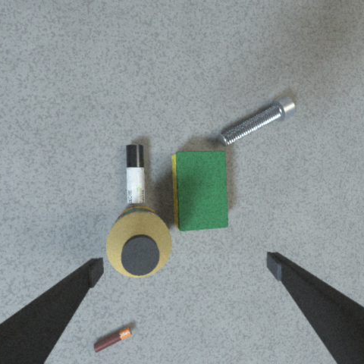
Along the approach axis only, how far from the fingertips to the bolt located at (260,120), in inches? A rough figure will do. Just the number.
8

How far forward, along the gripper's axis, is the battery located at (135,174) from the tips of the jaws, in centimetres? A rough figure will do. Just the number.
17

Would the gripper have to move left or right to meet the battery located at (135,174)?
left

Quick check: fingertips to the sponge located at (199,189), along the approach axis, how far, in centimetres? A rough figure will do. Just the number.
16

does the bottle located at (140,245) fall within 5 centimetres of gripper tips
no

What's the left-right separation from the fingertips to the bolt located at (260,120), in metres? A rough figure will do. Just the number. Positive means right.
+0.10

